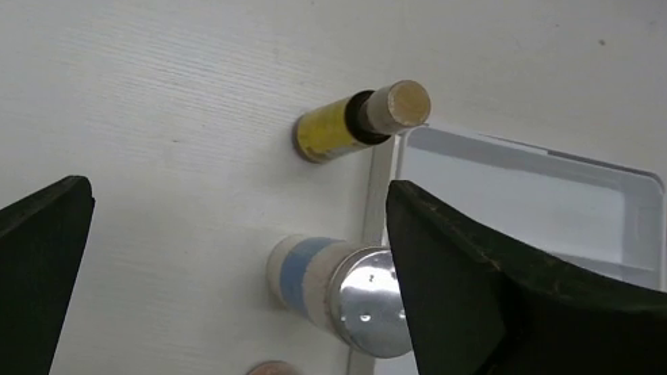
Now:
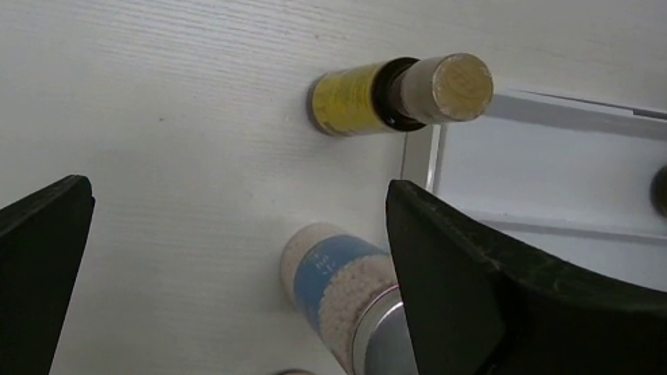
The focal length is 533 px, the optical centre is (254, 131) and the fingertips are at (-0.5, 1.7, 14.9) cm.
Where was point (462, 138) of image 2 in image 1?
[415, 168]
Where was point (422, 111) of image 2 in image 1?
[382, 123]
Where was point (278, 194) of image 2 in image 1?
[266, 208]
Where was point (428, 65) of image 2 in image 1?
[384, 89]
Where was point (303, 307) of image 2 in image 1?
[289, 296]
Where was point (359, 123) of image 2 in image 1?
[335, 142]
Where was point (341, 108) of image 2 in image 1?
[321, 132]
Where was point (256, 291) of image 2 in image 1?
[244, 290]
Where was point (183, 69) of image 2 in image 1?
[193, 102]
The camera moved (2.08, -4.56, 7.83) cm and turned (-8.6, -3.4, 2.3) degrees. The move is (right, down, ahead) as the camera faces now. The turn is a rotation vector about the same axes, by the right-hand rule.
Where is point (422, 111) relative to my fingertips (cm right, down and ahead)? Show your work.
Same point in image 1: (382, 123)
Lens distortion: small
Without the rotation = (382, 123) rotated by (8.6, 3.4, -2.3) degrees = (416, 35)
Parallax in y = 35 - 111 = -76 px
Pixels from centre = 35 - 131 = -96 px
Depth = (focal length * move down - pixels from centre * move ahead) / parallax = (533 * (-4.56) - (-96) * 7.83) / (-76) = (-2430.48 - (-751.68)) / (-76) = -1678.8 / (-76) = 22.1 cm
Right of the camera = (x - centre x) * depth / focal length = (422 - 254) * 22.1 / 533 = 7.0 cm
Down from the camera = (y - centre y) * depth / focal length = (111 - 131) * 22.1 / 533 = -0.8 cm
Offset = (right, down, depth) - fingertips = (7.0, -0.8, 22.1) - (-0.5, 1.7, 14.9) = (7.5, -2.5, 7.2) cm
Would the fingertips close on that exact spot? no
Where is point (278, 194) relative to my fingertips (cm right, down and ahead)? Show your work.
Same point in image 1: (266, 208)
Lens distortion: small
Without the rotation = (266, 208) rotated by (8.6, 3.4, -2.3) degrees = (299, 126)
Parallax in y = 126 - 194 = -68 px
Pixels from centre = 126 - 131 = -5 px
Depth = (focal length * move down - pixels from centre * move ahead) / parallax = (533 * (-4.56) - (-5) * 7.83) / (-68) = (-2430.48 - (-39.15)) / (-68) = -2391.33 / (-68) = 35.2 cm
Right of the camera = (x - centre x) * depth / focal length = (278 - 254) * 35.2 / 533 = 1.6 cm
Down from the camera = (y - centre y) * depth / focal length = (194 - 131) * 35.2 / 533 = 4.2 cm
Offset = (right, down, depth) - fingertips = (1.6, 4.2, 35.2) - (-0.5, 1.7, 14.9) = (2.1, 2.5, 20.3) cm
Would the fingertips close on that exact spot? no
